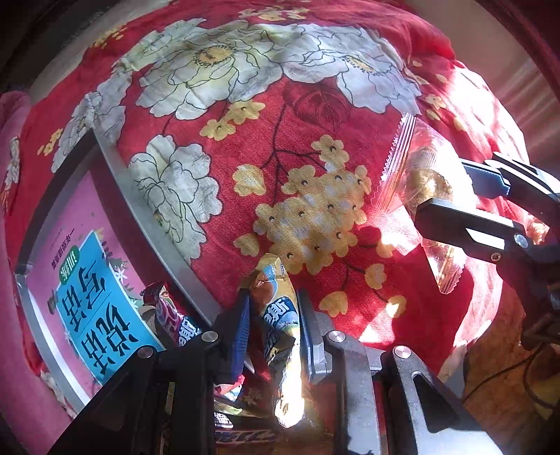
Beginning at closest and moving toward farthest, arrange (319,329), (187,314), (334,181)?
(319,329), (187,314), (334,181)

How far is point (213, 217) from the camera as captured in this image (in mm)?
134

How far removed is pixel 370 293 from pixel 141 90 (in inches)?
11.02

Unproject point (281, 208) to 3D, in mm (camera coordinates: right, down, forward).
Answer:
(4, -19, 131)

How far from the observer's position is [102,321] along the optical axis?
0.430 ft

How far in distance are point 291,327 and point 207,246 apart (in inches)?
2.99

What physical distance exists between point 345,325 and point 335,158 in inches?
4.30

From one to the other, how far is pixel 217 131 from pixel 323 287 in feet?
0.43

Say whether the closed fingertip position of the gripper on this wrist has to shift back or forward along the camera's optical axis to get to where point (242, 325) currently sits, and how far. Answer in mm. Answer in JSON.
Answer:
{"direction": "back", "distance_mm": 42}

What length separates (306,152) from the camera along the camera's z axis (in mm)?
131

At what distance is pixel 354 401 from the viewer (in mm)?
46

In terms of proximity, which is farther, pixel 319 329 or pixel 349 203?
pixel 349 203

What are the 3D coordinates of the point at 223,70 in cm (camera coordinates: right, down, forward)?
(-4.7, -15.1, 14.6)

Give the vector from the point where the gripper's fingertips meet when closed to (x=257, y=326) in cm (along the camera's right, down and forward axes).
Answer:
(-0.9, 1.0, -2.5)

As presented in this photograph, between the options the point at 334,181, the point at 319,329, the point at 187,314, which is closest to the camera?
the point at 319,329

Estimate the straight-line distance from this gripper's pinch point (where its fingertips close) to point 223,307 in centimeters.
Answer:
3.5

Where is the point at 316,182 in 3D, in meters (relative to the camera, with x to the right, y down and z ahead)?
(0.026, -0.036, 0.130)

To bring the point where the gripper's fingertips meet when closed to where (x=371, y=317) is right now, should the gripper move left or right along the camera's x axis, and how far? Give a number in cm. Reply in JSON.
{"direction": "right", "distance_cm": 6.4}

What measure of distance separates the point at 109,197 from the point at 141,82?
137 millimetres

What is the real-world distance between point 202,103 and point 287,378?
0.634 ft

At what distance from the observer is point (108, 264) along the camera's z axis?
0.14m

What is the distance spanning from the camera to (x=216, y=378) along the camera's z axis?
66mm

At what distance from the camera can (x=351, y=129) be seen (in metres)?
0.13

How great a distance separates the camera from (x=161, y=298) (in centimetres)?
10.9

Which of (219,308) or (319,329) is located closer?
(319,329)

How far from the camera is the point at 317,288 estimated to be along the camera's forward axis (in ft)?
0.42

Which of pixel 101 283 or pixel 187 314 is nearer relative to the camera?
pixel 187 314
